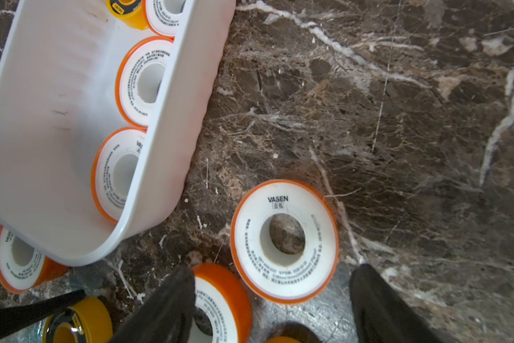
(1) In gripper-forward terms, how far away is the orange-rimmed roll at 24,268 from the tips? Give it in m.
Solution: Roughly 0.086 m ahead of the tips.
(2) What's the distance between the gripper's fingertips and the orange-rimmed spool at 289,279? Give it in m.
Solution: 0.068 m in a straight line.
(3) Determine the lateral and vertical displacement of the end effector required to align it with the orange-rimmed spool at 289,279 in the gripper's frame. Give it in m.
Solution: It's 0.010 m right and 0.055 m down.
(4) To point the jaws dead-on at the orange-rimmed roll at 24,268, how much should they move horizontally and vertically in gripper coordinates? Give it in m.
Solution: Move 0.227 m left and 0.110 m down.
